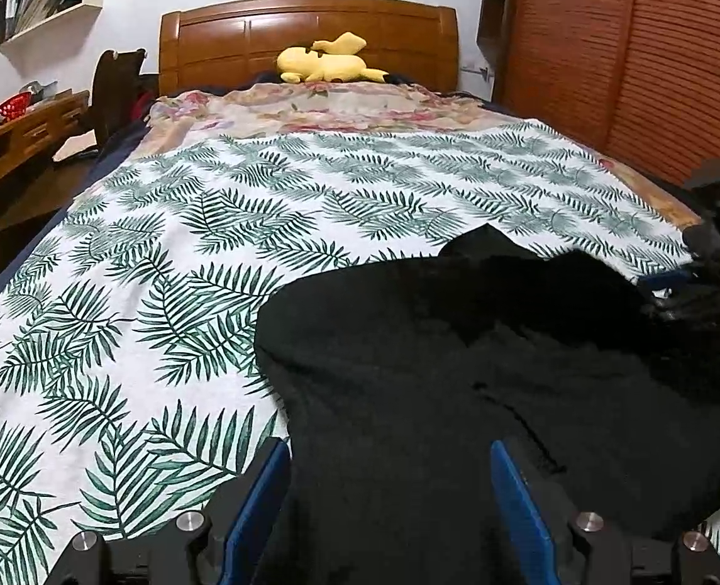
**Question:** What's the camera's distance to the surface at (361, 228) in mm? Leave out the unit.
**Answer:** 485

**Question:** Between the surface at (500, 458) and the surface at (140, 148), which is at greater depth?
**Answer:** surface at (140, 148)

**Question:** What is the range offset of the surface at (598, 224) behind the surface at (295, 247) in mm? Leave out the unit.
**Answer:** 102

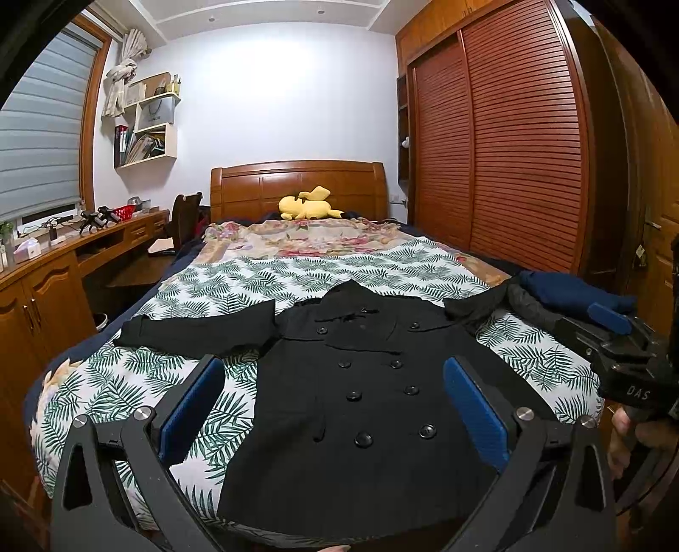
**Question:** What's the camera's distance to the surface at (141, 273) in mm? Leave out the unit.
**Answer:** 1167

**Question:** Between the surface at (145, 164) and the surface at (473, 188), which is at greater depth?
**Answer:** surface at (145, 164)

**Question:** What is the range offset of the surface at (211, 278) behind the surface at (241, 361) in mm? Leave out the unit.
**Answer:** 422

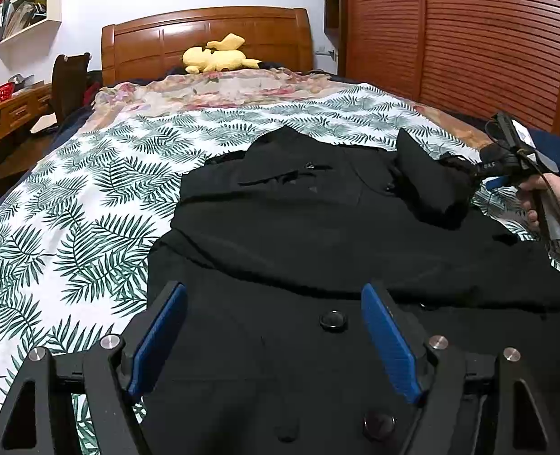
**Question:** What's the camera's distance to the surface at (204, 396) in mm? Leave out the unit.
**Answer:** 162

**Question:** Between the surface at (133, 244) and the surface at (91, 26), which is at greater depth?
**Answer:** surface at (91, 26)

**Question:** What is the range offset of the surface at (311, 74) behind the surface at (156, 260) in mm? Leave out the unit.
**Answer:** 1248

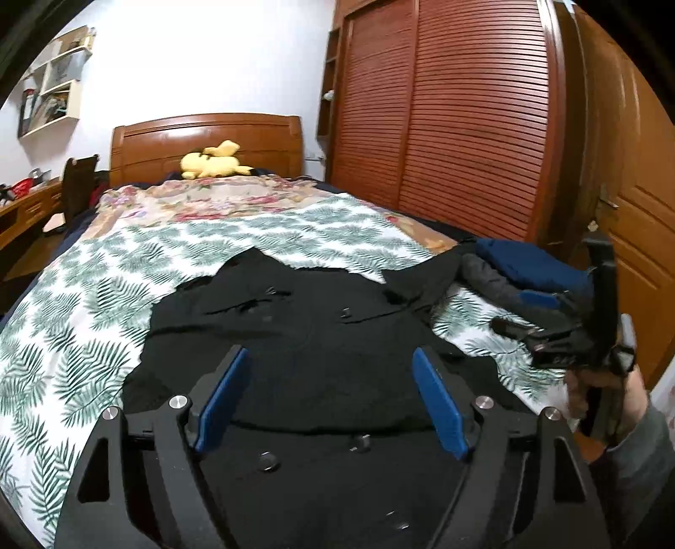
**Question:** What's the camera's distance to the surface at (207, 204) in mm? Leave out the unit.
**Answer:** 1075

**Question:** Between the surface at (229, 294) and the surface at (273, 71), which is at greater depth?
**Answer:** surface at (273, 71)

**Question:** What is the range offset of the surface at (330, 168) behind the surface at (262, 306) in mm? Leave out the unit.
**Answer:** 1129

